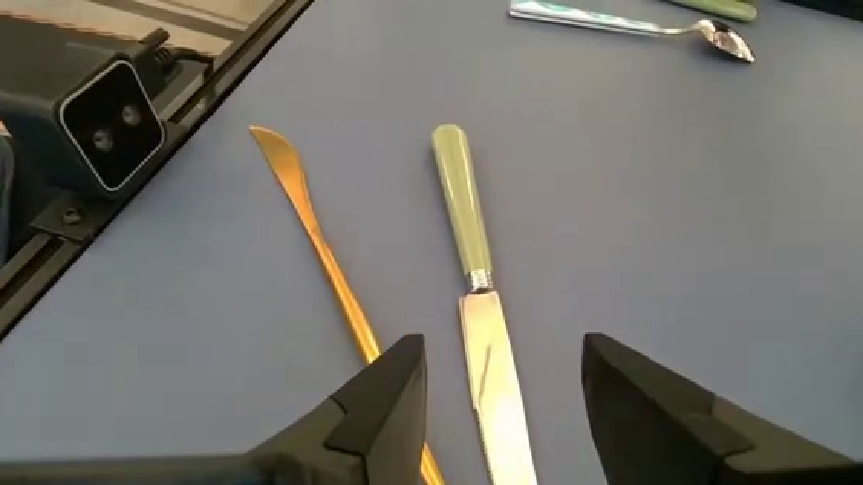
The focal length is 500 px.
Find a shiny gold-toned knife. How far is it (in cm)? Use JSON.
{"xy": [280, 153], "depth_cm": 26.1}
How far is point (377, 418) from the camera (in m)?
0.067
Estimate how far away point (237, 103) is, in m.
0.281
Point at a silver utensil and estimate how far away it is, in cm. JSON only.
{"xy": [722, 40], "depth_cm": 38.6}
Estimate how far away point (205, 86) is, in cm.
28.2
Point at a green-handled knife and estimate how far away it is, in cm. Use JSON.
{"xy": [495, 389], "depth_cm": 20.0}
